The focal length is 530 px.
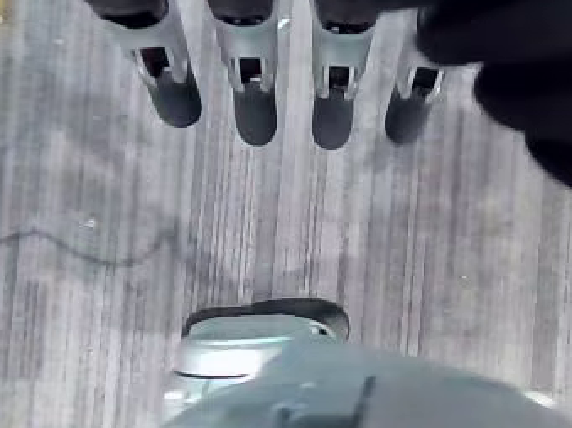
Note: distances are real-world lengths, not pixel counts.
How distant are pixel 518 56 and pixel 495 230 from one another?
0.537m

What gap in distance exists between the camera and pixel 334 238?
55.8 cm

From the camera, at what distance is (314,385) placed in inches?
7.85

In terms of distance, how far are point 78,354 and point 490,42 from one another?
548 mm

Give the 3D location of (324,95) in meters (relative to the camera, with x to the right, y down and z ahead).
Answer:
(0.013, -0.039, 0.176)

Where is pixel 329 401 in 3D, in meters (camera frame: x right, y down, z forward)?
(0.015, 0.067, 0.182)

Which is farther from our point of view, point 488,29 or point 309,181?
point 309,181

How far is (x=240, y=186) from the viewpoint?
0.553 m

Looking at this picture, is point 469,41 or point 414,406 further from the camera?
point 414,406

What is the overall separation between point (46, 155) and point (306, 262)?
0.281m

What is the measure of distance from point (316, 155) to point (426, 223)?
14.2 cm

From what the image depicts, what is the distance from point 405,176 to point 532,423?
0.390m

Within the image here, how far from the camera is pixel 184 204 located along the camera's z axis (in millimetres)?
550

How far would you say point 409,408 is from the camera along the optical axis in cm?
18.1

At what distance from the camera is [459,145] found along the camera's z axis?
1.883 ft

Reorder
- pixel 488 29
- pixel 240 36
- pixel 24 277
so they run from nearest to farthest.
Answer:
pixel 488 29
pixel 240 36
pixel 24 277

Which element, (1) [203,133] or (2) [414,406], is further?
(1) [203,133]

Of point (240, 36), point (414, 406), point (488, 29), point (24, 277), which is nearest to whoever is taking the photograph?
point (488, 29)

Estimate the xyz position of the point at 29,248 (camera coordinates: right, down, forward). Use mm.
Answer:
(-255, 35, 543)

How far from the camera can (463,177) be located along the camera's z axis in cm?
57.2

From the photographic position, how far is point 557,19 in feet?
0.218

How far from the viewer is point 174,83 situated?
16.4 centimetres

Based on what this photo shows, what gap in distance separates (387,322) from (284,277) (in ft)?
0.407
